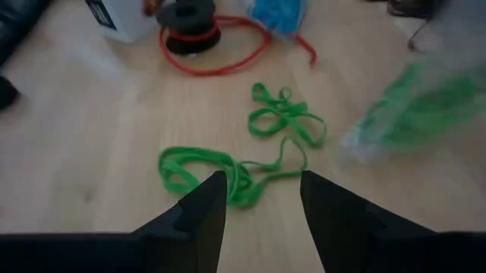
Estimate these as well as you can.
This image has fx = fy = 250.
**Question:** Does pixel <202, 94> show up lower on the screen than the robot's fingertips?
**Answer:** No

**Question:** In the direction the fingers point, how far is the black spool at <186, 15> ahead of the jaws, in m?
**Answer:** 0.207 m

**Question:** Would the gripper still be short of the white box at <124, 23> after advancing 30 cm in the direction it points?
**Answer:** No

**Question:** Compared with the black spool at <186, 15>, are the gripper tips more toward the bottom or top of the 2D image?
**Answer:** Bottom

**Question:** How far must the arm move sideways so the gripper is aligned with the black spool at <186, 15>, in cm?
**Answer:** Left by 7.6 cm

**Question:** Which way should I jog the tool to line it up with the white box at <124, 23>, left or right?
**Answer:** Left

